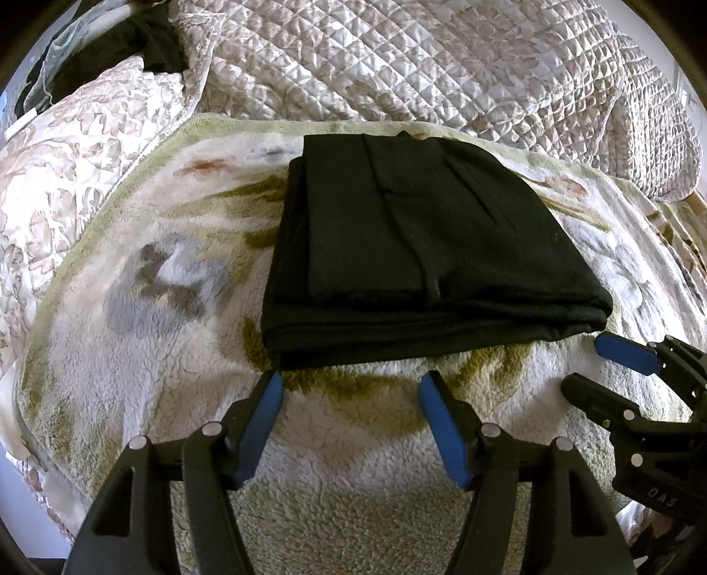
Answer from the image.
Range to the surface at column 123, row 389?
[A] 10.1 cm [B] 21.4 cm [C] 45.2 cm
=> A
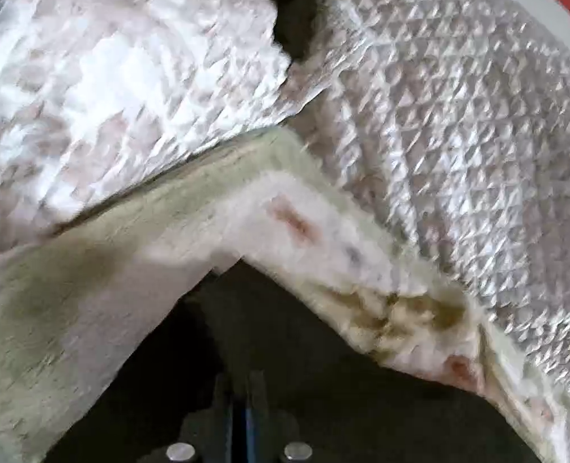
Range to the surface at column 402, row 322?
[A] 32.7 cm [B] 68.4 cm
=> A
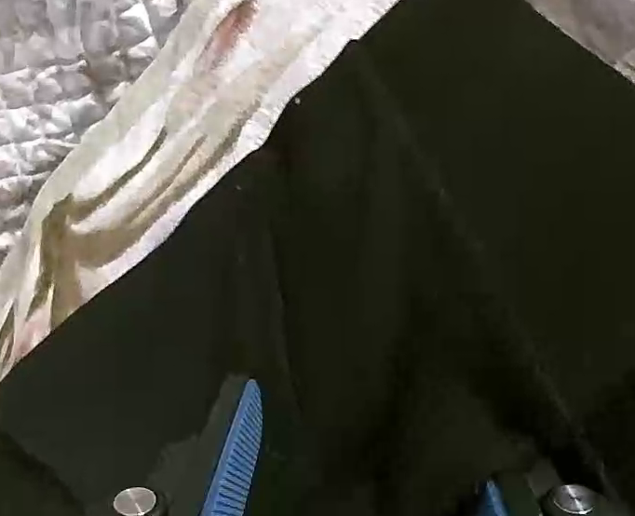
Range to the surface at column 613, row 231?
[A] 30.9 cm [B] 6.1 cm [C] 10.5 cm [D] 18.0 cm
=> C
